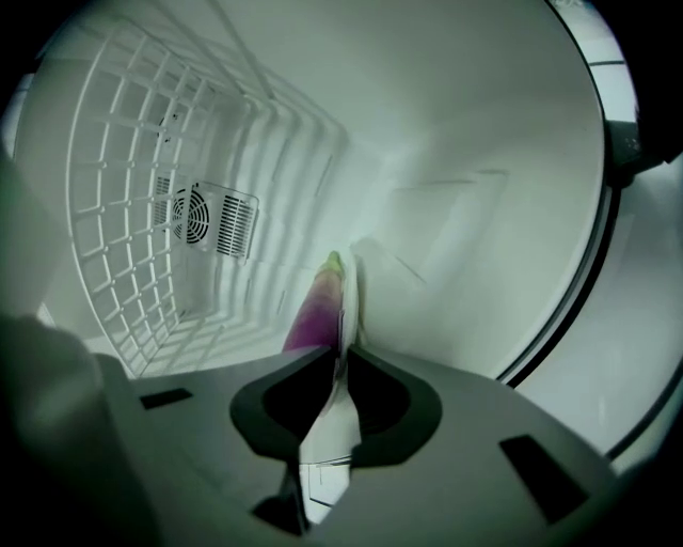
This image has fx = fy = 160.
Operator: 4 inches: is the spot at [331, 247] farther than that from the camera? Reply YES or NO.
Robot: YES
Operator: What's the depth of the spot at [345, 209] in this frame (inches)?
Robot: 8.4 inches
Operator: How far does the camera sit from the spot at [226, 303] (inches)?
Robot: 10.2 inches
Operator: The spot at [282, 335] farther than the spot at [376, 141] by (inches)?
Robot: 5.1 inches
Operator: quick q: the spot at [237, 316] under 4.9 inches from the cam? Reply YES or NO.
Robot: NO
